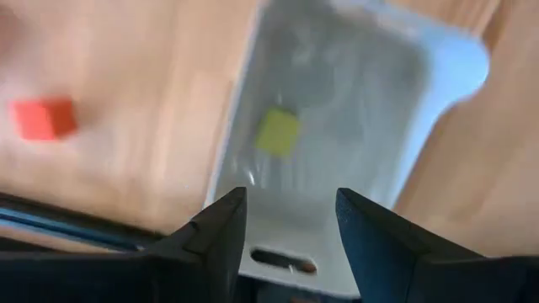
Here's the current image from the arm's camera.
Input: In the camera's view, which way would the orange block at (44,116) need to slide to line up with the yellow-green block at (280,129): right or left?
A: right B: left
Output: A
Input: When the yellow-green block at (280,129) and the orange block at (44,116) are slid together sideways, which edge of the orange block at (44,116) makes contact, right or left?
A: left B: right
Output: B
